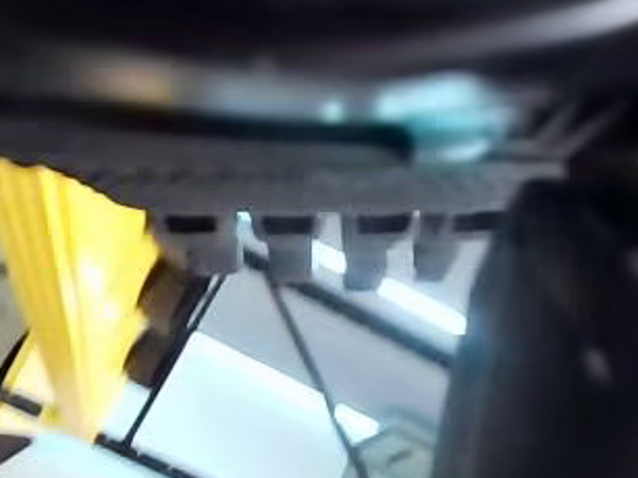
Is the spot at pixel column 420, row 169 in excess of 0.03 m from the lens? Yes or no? yes
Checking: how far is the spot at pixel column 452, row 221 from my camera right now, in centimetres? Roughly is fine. The depth is 10 cm.
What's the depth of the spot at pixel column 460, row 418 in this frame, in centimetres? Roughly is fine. It's about 6 cm away.
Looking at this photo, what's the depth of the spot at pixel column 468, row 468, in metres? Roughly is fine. 0.06 m from the camera.
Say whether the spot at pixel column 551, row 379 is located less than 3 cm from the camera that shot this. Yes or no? no
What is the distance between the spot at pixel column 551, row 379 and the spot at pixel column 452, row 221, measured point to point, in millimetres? Straight line: 50 mm.
